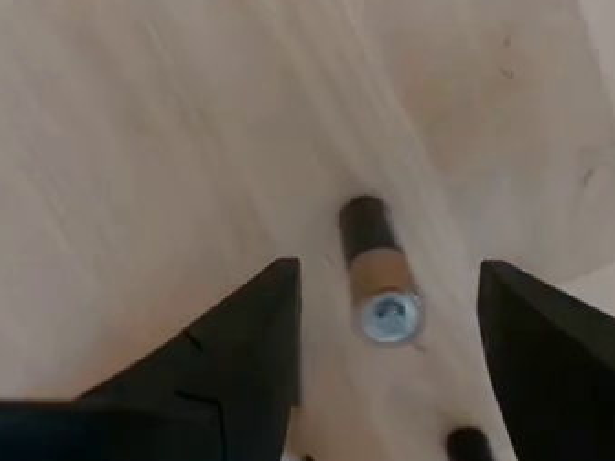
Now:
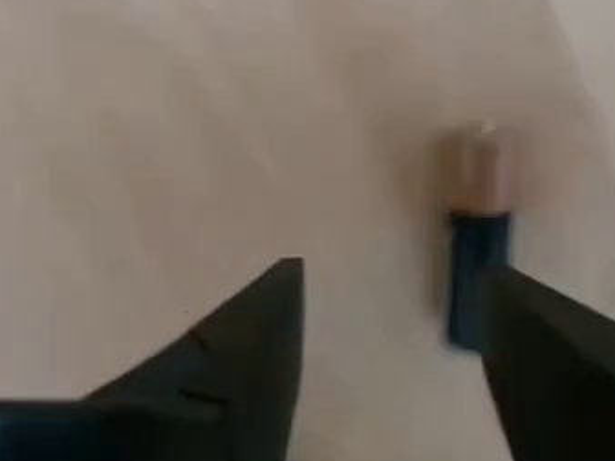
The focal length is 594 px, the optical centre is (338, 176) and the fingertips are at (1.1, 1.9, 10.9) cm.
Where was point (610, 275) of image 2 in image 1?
[580, 158]
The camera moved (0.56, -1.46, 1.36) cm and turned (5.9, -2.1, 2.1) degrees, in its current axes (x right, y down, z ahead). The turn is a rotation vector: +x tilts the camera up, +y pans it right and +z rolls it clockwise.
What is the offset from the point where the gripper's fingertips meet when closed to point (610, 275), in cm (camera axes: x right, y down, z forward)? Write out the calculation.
Match in image 1: (580, 158)
Lens distortion: small
Corrected for the turn = (580, 158) rotated by (-5.9, 2.1, -2.1) degrees = (606, 210)
Parallax in y = 210 − 275 = -65 px
Pixels from centre = 210 − 176 = 34 px
Depth = (focal length × move down − pixels from centre × move ahead) / parallax = (594 × (-1.46) − 34 × 1.36) / (-65) = (-867.24 − 46.24) / (-65) = -913.48 / (-65) = 14.1 cm
Right of the camera = (x − centre x) × depth / focal length = (610 − 338) × 14.1 / 594 = 6.5 cm
Down from the camera = (y − centre y) × depth / focal length = (275 − 176) × 14.1 / 594 = 2.3 cm
Offset = (right, down, depth) − fingertips = (6.5, 2.3, 14.1) − (1.1, 1.9, 10.9) = (5.4, 0.4, 3.2) cm
Between the fingers? no
